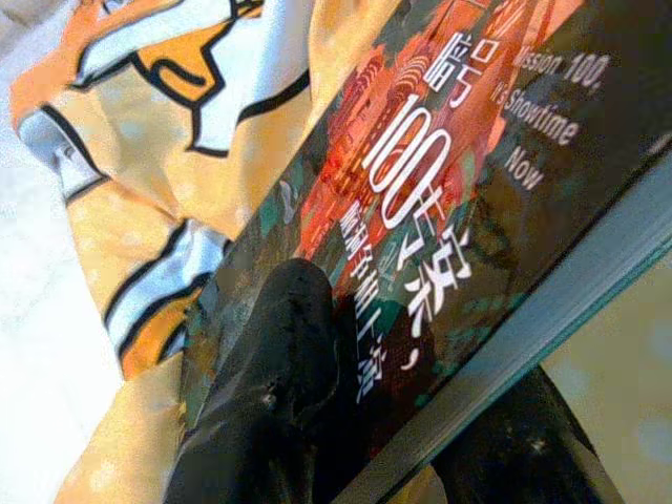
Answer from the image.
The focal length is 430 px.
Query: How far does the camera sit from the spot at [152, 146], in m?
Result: 0.230 meters
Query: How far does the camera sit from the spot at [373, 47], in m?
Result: 0.152 meters
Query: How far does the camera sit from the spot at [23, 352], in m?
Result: 0.273 meters
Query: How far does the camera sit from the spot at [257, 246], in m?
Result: 0.169 meters
